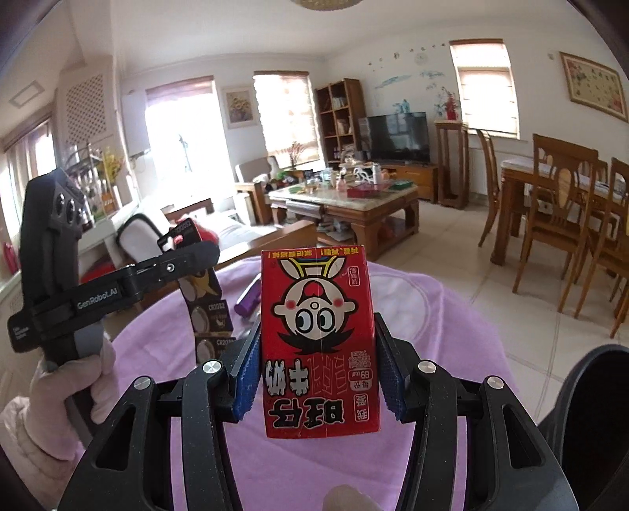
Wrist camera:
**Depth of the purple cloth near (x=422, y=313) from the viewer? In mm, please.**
278 mm

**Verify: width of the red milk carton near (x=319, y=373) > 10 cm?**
no

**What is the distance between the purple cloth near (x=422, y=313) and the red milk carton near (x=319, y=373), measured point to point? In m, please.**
0.225 m

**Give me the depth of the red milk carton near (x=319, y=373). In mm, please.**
96 mm

